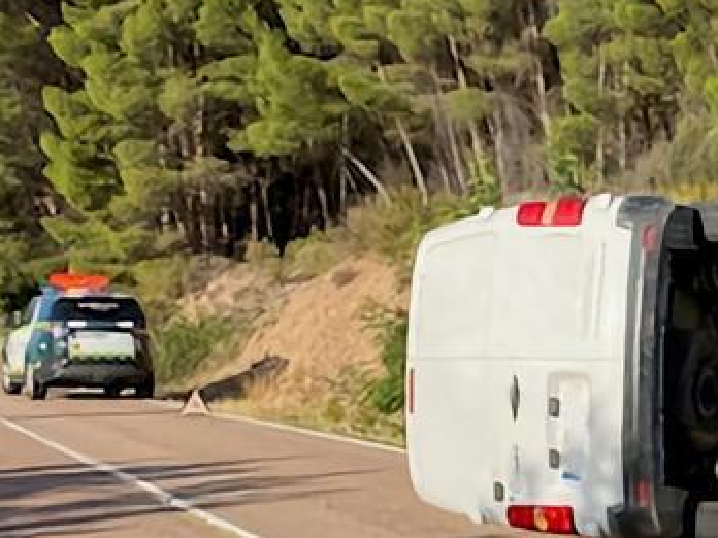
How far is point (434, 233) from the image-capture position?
1047 centimetres

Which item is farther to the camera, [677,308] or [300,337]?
[300,337]

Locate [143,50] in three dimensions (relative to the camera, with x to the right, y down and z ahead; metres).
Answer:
(-4.89, -5.02, 39.03)

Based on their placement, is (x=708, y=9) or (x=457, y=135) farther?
(x=457, y=135)

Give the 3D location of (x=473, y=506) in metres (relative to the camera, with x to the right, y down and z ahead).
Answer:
(0.67, 1.38, 9.67)

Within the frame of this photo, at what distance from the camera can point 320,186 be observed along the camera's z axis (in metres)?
43.7

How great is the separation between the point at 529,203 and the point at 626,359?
129cm

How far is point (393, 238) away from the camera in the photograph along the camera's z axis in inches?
1258

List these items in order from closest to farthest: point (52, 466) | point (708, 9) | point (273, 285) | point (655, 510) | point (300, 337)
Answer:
point (655, 510), point (52, 466), point (708, 9), point (300, 337), point (273, 285)

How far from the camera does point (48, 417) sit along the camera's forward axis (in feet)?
79.9

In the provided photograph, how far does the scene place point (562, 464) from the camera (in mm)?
8956

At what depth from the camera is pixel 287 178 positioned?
44256mm

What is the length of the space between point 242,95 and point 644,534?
102 ft

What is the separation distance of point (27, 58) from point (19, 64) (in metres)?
0.25

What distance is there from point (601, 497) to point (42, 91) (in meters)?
34.8

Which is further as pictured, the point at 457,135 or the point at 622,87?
the point at 457,135

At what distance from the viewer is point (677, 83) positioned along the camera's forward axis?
28.1m

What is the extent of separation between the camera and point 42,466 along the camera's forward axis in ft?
54.5

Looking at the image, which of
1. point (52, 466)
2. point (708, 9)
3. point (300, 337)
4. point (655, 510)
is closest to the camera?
point (655, 510)

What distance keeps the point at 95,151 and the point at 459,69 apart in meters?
9.96

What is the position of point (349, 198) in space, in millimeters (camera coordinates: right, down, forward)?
(-220, -1792, 42755)

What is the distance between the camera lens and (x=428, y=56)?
35488 millimetres

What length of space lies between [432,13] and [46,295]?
10.1 meters
